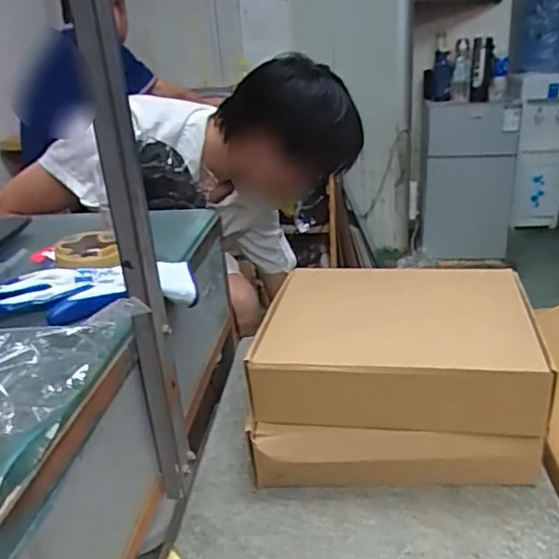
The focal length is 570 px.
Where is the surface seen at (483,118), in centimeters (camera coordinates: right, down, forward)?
(81.4, -64.2, 226.0)

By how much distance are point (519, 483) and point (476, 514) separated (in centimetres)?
6.7

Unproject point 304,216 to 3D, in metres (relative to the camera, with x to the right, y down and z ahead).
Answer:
(0.097, -0.235, 2.134)

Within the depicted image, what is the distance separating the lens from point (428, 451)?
0.61 meters

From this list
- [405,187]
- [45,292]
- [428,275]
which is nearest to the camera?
[45,292]

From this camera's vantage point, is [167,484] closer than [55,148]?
Yes

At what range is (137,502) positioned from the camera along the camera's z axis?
20.41 inches

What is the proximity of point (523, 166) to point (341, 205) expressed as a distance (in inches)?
43.72

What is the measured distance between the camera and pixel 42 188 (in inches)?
40.47

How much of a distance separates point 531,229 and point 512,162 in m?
0.55

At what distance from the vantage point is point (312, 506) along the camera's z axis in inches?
24.57

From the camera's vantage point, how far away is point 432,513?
0.60 metres

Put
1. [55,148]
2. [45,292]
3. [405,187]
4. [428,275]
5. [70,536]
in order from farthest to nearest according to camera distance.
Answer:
[405,187] > [55,148] > [428,275] > [45,292] > [70,536]

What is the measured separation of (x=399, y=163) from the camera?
2.44m

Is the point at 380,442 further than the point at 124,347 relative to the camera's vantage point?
Yes

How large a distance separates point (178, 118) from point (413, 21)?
4.993ft

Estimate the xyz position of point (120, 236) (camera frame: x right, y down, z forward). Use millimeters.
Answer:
(-137, -37, 502)

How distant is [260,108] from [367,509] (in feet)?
2.29

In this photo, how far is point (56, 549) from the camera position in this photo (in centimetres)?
49.4

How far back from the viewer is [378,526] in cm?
59.2

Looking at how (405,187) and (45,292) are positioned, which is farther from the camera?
(405,187)

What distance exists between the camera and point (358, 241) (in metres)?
2.13

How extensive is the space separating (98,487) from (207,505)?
18.4 cm
